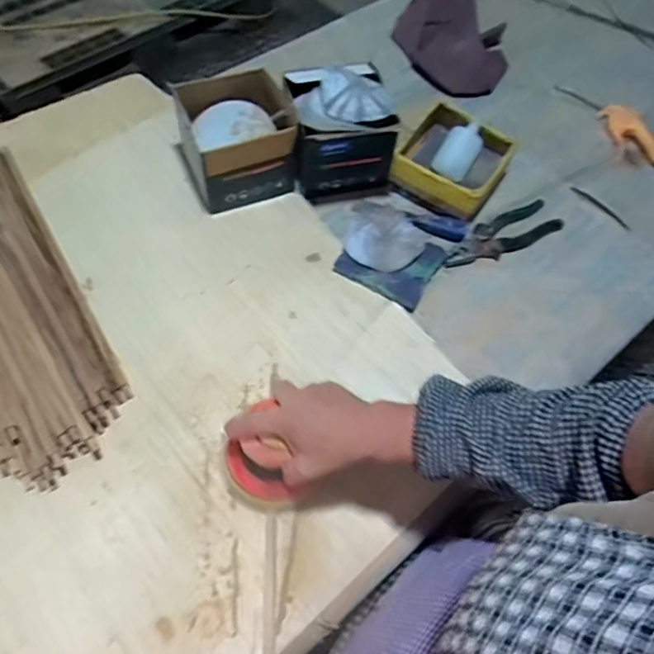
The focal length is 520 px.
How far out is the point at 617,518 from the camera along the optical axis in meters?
0.244

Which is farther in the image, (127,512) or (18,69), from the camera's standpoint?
(18,69)

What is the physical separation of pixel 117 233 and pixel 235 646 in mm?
510

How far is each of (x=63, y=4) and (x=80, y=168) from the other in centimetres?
149.3

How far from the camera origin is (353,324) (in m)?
0.647

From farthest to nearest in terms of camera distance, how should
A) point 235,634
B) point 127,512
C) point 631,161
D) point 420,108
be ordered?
point 420,108 > point 631,161 > point 127,512 > point 235,634

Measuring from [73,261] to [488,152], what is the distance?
23.02 inches

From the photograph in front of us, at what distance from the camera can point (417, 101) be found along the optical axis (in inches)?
34.77

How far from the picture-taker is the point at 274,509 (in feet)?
1.744

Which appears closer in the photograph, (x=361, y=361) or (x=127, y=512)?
(x=127, y=512)

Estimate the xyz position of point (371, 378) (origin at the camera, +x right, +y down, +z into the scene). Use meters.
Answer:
(0.052, 0.061, 0.612)

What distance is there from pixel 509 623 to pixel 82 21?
2099 mm

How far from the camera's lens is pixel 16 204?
2.234 feet

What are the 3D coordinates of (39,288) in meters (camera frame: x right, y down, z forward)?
(-0.341, -0.046, 0.614)

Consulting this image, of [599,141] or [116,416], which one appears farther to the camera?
[599,141]

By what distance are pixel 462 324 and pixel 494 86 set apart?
0.441 m

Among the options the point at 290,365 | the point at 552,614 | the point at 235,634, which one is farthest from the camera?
the point at 290,365

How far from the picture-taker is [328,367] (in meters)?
0.615

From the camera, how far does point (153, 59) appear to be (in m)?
1.843

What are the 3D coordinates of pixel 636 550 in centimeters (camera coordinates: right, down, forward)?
(13.7, 9.9, 22.9)

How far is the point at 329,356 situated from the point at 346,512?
18.0 centimetres

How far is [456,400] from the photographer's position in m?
0.421

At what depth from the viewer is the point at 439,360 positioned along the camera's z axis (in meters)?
0.623
